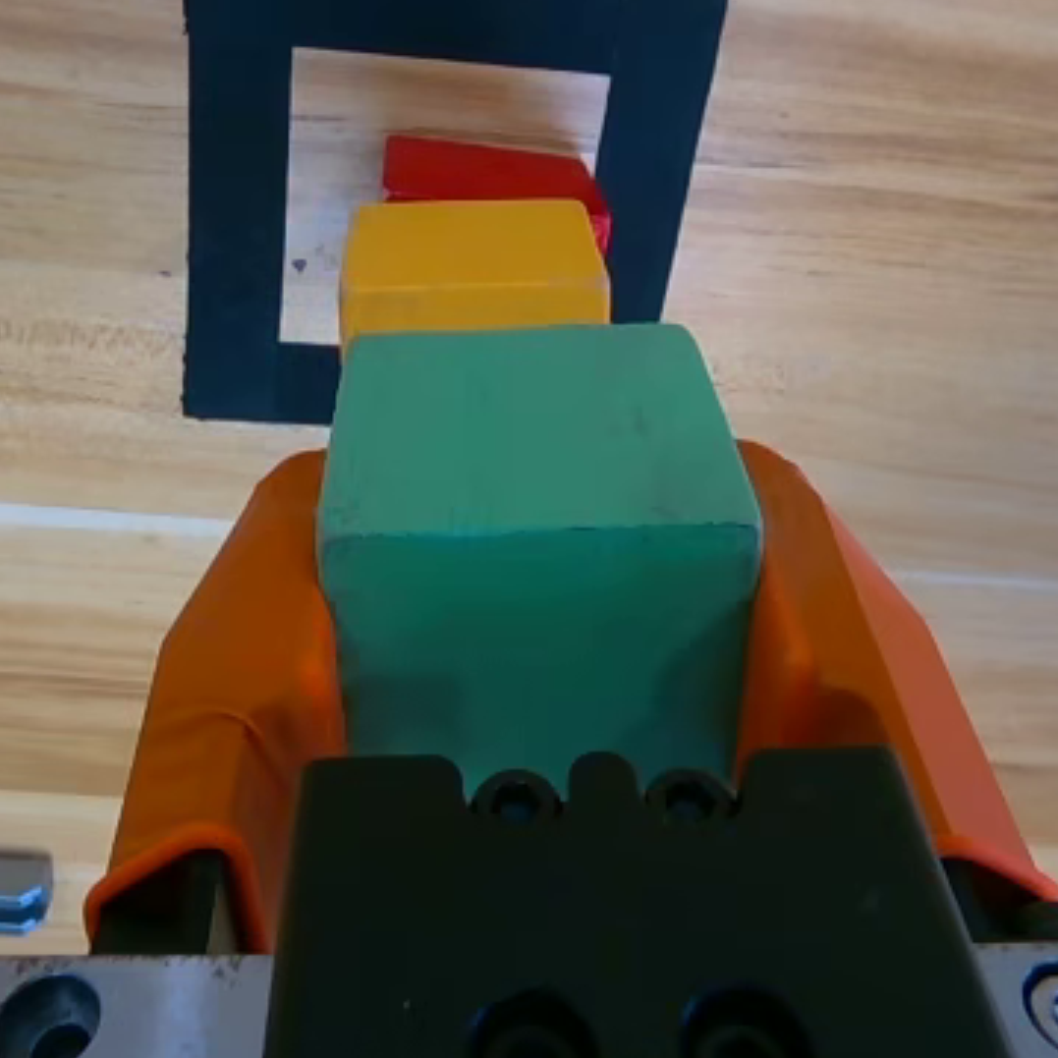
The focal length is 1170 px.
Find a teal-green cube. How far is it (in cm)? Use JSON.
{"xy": [534, 517], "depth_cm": 10.9}
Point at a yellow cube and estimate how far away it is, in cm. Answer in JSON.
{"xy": [425, 263], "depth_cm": 16.5}
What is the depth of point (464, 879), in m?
0.07
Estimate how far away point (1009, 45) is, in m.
0.23
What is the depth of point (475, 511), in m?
0.11
